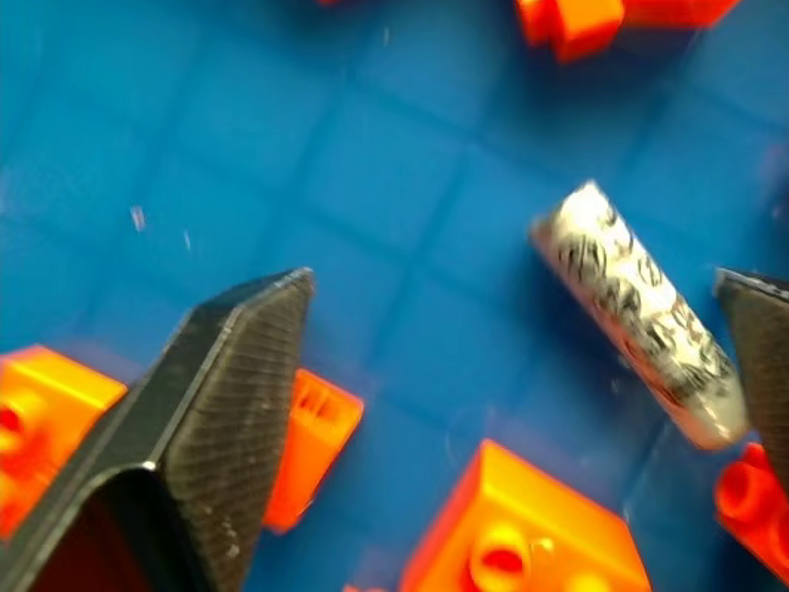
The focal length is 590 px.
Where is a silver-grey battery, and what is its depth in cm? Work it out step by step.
Location: (638, 316)
Edge pixels: (557, 205), (739, 440)
Apparent span = sqrt((739 - 557)^2 + (440 - 205)^2) = 297 px
True span: about 4.8 cm
Distance from the camera = focal length * true span / apparent span = 590 * 4.8 / 297 = 9.5 cm
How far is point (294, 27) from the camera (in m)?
0.11
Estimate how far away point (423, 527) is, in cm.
11.3
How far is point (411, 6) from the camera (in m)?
0.11
